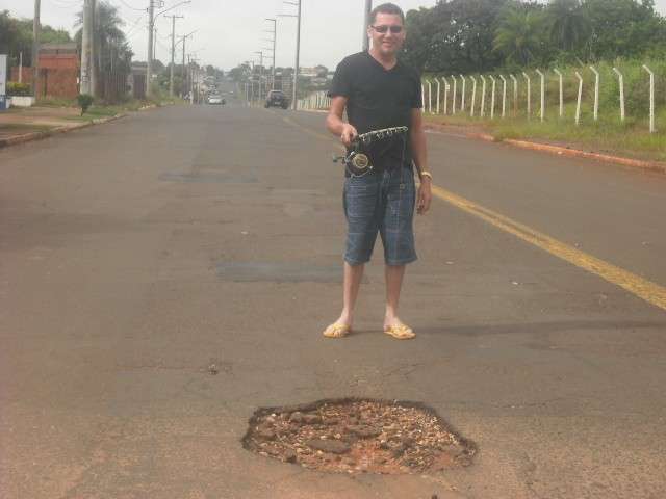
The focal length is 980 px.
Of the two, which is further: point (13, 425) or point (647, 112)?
point (647, 112)

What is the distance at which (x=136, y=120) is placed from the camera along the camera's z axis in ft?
109

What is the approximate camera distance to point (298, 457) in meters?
3.79

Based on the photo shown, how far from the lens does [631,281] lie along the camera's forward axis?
7.23m

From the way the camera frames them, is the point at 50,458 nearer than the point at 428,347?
Yes

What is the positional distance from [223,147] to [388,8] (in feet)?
47.6

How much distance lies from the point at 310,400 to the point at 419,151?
172 cm

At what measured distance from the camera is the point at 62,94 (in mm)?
49344

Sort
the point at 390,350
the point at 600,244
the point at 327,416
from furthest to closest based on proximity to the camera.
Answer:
1. the point at 600,244
2. the point at 390,350
3. the point at 327,416

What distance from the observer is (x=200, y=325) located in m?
5.76

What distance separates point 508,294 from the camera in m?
6.75

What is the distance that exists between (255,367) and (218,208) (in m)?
5.90

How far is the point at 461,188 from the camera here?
13.2 metres

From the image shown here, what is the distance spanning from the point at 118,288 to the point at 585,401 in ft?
11.5

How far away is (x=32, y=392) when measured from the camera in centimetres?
450

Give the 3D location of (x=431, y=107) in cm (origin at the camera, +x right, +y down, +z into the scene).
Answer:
(441, -637, 4384)

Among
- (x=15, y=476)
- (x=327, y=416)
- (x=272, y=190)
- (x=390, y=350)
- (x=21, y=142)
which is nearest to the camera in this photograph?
(x=15, y=476)

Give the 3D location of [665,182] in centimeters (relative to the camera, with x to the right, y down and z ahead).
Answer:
(527, -106, 1550)

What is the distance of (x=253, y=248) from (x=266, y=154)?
991 cm

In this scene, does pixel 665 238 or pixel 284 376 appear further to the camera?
pixel 665 238

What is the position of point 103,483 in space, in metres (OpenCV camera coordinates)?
(-0.82, 0.84, 3.49)

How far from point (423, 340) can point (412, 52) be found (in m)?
53.3

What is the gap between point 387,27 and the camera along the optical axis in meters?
5.17
